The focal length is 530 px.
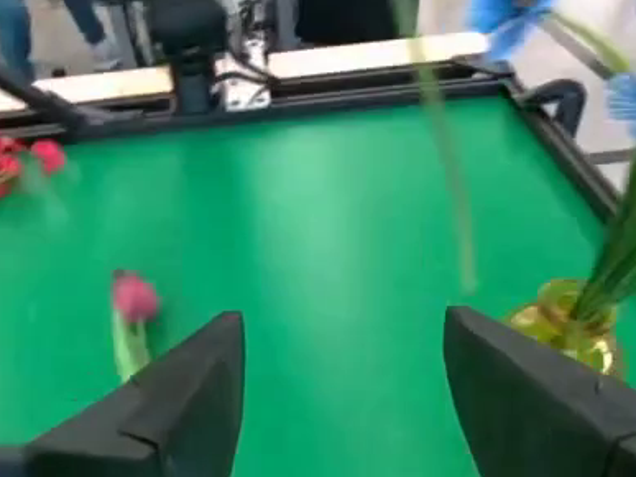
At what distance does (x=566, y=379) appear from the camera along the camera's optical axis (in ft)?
0.247

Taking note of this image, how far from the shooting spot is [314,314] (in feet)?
1.396

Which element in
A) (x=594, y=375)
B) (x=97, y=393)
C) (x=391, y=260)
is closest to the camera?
(x=594, y=375)

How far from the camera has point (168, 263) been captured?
476 mm

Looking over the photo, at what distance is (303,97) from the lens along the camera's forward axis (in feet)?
2.162

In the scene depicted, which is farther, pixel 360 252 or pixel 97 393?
pixel 360 252

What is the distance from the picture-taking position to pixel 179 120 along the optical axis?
2.086 ft

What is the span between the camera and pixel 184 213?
20.78 inches

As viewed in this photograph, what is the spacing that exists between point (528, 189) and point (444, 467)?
30.1 centimetres

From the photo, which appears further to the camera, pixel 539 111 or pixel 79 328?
pixel 539 111

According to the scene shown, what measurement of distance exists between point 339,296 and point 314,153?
21.2cm

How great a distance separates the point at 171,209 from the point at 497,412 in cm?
48.4

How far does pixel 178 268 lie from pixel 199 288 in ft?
0.110

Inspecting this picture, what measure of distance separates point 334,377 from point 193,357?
0.312 m

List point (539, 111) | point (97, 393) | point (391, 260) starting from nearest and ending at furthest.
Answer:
1. point (97, 393)
2. point (391, 260)
3. point (539, 111)

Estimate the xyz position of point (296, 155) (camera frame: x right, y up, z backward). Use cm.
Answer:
(-2.5, 9.2, -59.5)

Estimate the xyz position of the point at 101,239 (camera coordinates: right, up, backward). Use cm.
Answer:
(-20.9, -0.1, -50.3)

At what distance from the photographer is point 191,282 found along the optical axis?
457 millimetres

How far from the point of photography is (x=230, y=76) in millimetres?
645

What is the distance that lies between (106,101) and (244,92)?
0.178 m

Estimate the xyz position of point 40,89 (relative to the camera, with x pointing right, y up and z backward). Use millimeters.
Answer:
(-321, 172, -601)

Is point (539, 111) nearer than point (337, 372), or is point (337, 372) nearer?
point (337, 372)

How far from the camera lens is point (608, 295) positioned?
0.244m
